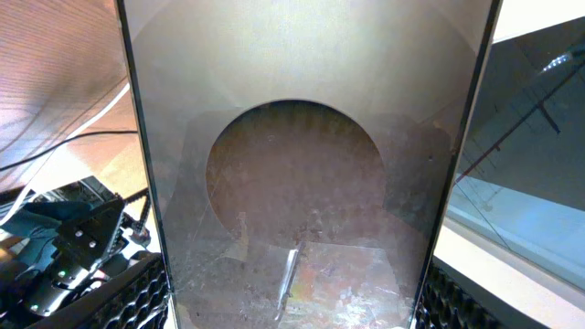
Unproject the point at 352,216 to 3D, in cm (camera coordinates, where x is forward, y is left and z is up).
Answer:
(8.4, -1.6, -1.5)

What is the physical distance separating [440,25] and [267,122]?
4.5 cm

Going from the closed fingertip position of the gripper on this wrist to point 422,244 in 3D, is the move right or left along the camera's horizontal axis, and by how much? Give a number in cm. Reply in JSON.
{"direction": "right", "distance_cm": 3.8}

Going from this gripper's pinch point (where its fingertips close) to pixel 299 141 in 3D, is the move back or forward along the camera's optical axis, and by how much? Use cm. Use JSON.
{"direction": "back", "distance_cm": 1.8}

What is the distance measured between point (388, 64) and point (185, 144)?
0.053m

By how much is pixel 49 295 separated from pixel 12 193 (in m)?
0.264

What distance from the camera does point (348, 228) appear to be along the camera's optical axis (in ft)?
0.279

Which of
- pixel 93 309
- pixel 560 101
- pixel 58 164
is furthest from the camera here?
pixel 560 101

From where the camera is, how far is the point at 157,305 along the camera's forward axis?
0.090 meters

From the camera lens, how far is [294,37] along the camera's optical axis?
0.067m

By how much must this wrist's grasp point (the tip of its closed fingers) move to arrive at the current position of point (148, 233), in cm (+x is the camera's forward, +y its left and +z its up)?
(38.4, 23.7, -7.8)

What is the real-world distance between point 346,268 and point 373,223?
1.6 cm

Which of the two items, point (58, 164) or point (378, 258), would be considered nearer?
point (378, 258)

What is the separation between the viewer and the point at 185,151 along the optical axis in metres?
0.076

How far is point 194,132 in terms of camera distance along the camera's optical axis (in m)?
0.075

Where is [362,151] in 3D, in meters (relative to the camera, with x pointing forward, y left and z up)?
(0.078, -0.018, 0.004)

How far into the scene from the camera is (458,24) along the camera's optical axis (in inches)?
2.52

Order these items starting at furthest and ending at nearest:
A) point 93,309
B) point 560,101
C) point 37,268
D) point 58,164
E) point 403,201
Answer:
point 560,101, point 58,164, point 37,268, point 403,201, point 93,309

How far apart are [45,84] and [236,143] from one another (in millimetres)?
429

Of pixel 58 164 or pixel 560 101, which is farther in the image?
pixel 560 101

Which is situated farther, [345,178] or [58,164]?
[58,164]

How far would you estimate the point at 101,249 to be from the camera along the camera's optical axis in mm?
377

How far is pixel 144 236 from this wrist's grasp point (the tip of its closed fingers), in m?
0.457

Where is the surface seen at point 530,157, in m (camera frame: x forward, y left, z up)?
(1.695, -1.358, 0.041)

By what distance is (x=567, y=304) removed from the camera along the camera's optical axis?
0.980 metres

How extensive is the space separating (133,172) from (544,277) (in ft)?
4.907

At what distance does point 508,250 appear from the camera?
1316 mm
